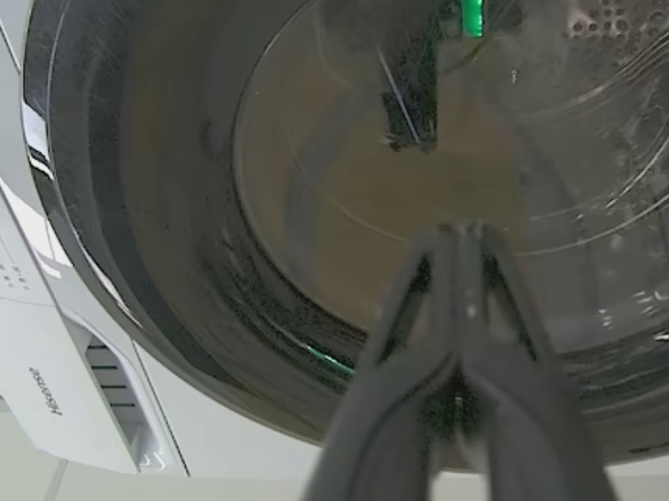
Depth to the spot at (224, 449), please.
Approx. 0.572 m.
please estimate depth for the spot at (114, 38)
Approx. 0.318 m.
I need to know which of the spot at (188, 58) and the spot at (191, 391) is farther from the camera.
The spot at (191, 391).
